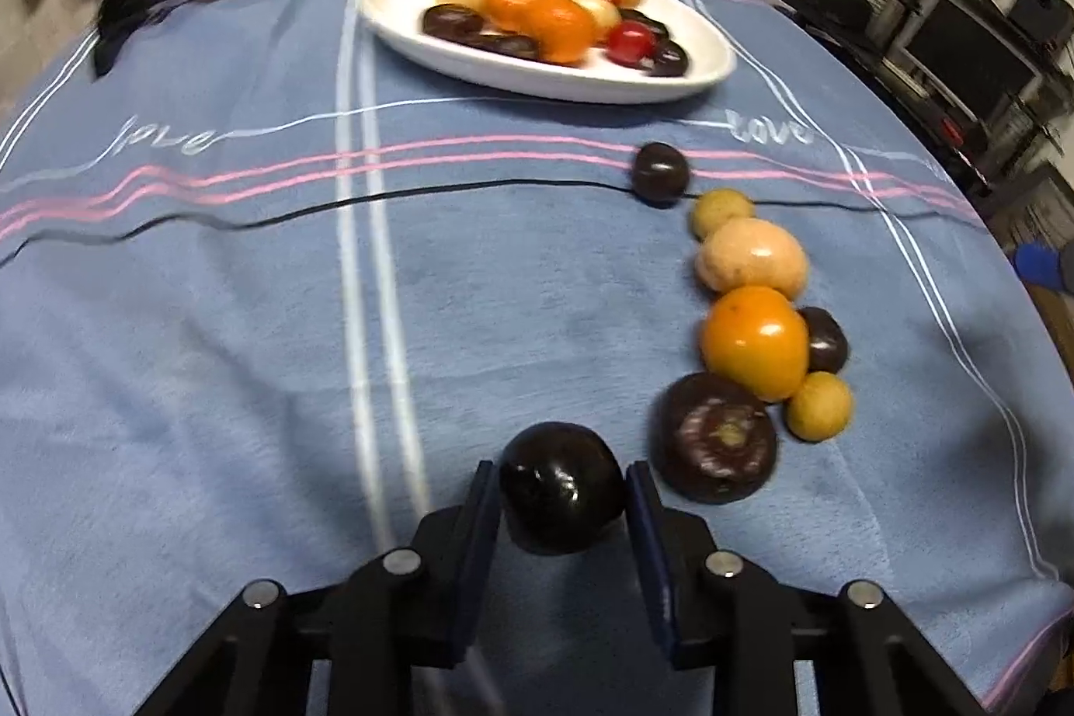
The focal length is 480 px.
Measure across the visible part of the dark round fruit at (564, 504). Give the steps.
True size ≈ 3.3 cm
Endpoints: (553, 422), (571, 552)
Size in pixels = √((571 − 553)² + (552 − 422)²) = 131 px
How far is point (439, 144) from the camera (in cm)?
20.2
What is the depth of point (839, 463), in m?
0.159
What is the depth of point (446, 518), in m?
0.095
